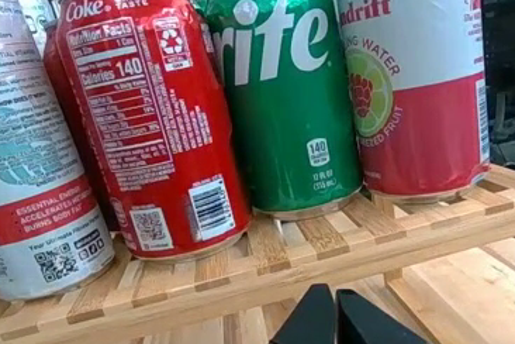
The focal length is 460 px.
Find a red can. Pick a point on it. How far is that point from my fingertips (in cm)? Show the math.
Where the fingertips would meet: at (344, 302), depth ~ 10.9 cm
Red can: at (144, 113), depth ~ 18.7 cm
Forward = object depth - fingertip depth = 18.7 - 10.9 = 7.8 cm
Right of the fingertips ~ -7.5 cm
Down from the fingertips ~ -6.4 cm
Total distance = sqrt(forward**2 + right**2 + down**2) = sqrt(7.8**2 + (-7.5)**2 + (-6.4)**2) = 12.6 cm
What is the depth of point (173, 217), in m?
0.204
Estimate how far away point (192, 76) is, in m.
0.193
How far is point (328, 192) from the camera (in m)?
0.232
